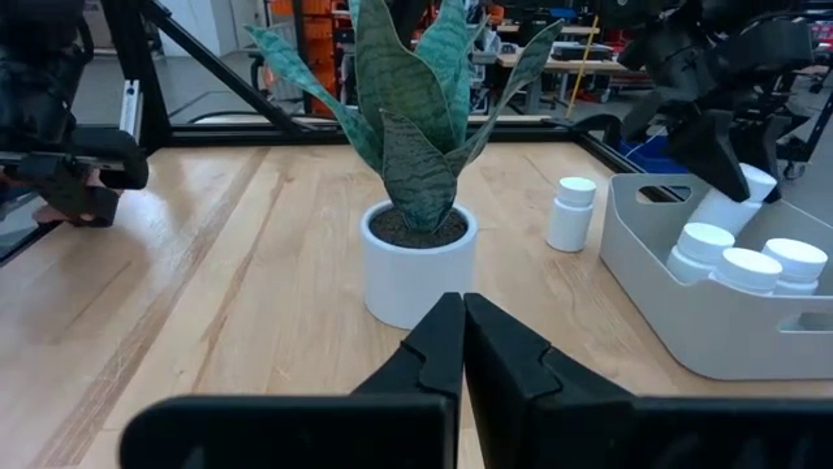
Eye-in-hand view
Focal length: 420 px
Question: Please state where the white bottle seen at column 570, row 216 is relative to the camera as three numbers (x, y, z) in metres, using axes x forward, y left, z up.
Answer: [0.422, -0.153, 0.019]

